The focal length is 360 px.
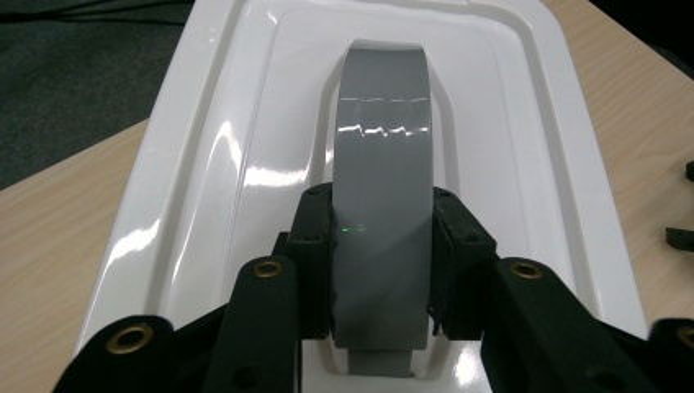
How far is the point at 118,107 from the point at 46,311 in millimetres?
1037

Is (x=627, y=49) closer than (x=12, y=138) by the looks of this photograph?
Yes

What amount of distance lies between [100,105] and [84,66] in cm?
18.9

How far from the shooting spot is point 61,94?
1165 millimetres

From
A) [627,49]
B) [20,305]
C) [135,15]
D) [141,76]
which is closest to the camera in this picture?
[20,305]

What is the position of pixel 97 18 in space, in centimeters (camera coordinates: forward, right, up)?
(129.1, -91.5, 65.2)

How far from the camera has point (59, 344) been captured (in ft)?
1.00

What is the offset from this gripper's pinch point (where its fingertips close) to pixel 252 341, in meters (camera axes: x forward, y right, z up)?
(-0.061, -0.023, -0.014)

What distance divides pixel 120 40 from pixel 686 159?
155.2cm

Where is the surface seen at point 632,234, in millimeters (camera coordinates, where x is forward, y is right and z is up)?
(353, 286, -38)

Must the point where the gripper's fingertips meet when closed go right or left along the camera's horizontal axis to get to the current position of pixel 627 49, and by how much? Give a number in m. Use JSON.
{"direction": "right", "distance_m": 0.346}

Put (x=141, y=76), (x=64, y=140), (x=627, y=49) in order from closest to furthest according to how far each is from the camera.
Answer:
(x=627, y=49) → (x=64, y=140) → (x=141, y=76)

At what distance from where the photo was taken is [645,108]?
413 millimetres

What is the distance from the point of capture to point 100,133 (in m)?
1.11

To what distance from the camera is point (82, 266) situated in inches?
13.01

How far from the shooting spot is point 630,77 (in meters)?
0.43

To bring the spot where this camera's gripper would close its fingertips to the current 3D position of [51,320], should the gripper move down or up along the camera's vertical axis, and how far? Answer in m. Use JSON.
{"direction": "down", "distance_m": 0.102}

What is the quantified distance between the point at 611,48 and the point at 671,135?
5.19 inches

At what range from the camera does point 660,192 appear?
0.37m

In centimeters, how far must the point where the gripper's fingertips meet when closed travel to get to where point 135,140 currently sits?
37.1

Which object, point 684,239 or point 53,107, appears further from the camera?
point 53,107

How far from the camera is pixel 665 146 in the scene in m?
0.39

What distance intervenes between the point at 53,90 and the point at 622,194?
1.53m

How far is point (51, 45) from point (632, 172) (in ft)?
5.50

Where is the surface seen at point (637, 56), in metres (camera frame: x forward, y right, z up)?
(0.442, 0.365, 0.176)

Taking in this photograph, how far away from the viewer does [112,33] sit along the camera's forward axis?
4.151ft

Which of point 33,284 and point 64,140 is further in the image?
point 64,140
